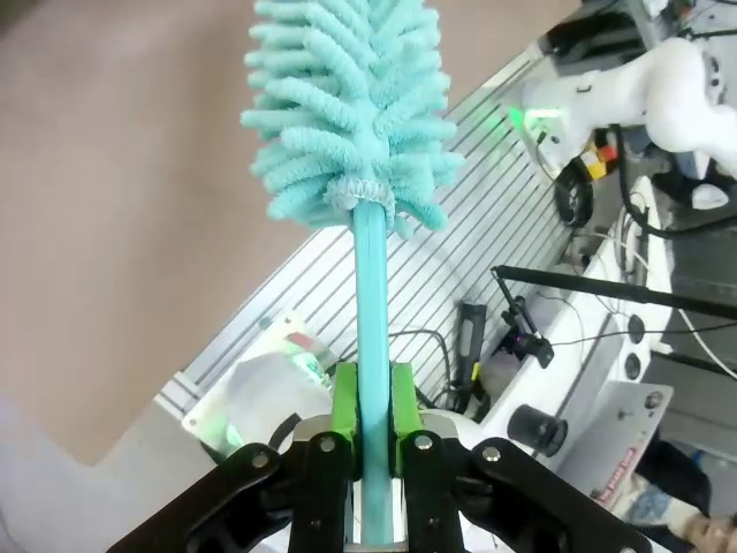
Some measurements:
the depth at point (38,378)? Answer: 0.323 m
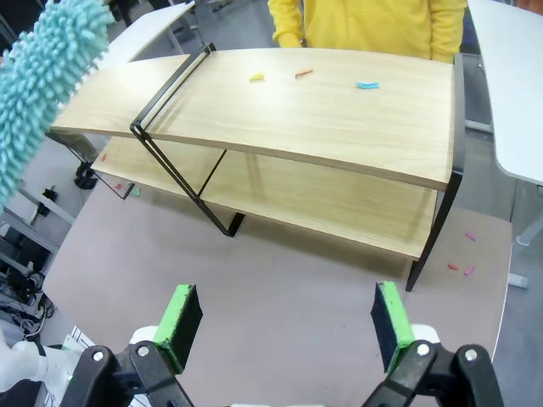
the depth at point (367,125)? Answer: 0.299 m
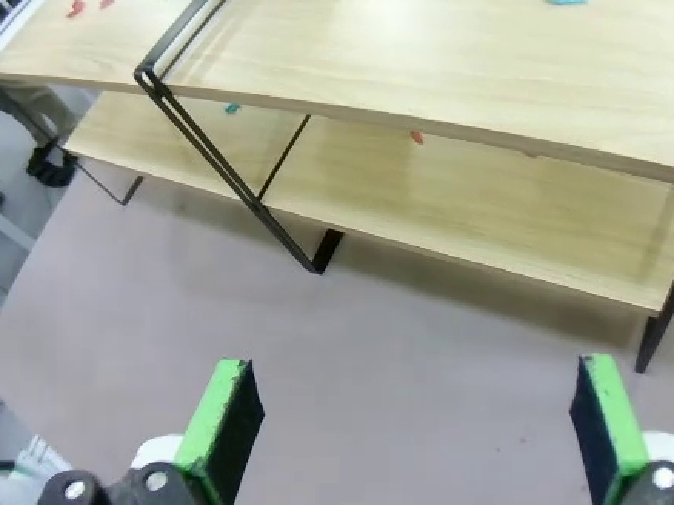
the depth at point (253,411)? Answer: 0.130 m
